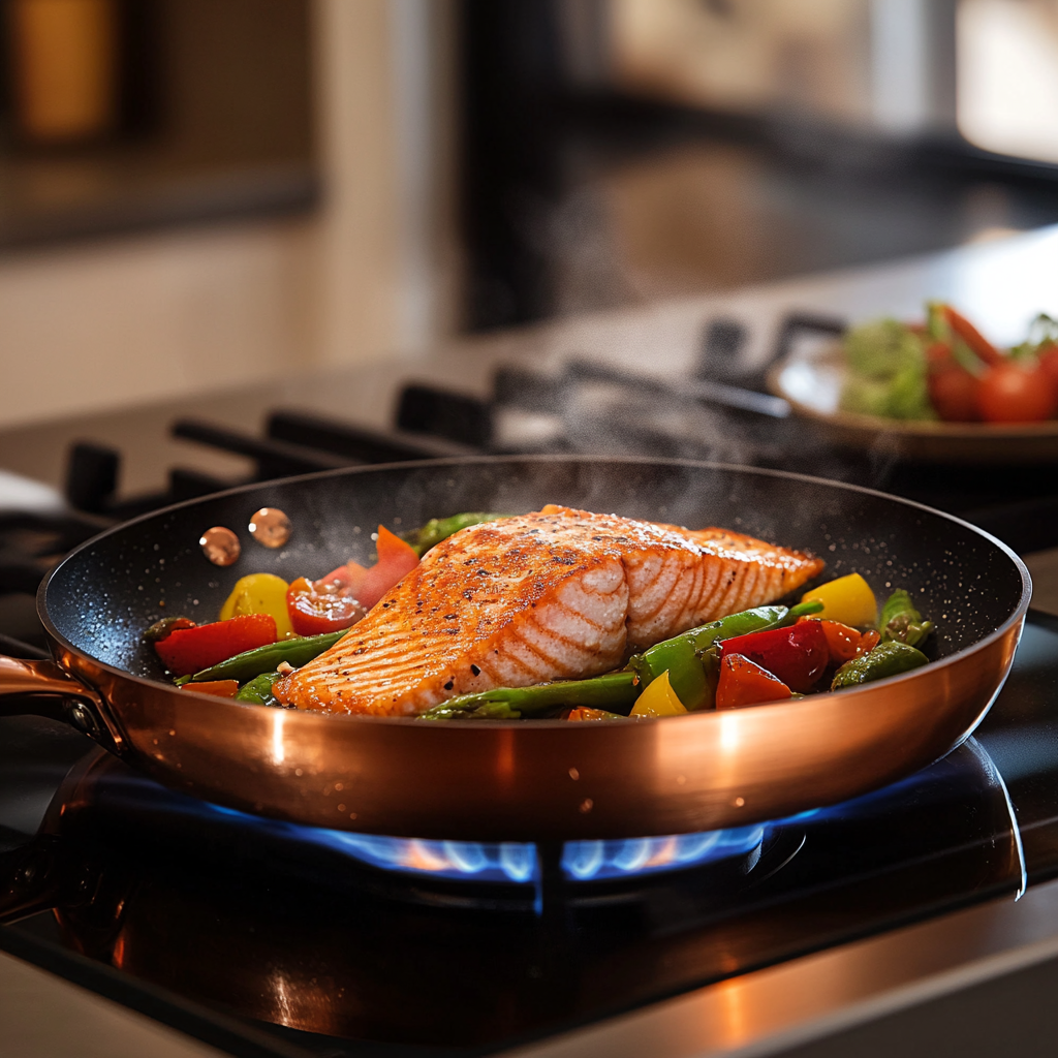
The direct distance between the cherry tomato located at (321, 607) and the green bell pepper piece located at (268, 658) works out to 2 inches.
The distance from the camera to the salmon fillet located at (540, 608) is 25 inches.
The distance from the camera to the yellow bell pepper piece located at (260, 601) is 27 inches.
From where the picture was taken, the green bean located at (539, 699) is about 24 inches away.
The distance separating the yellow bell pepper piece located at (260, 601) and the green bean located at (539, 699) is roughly 5 inches.
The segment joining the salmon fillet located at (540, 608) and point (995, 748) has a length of 5 inches.
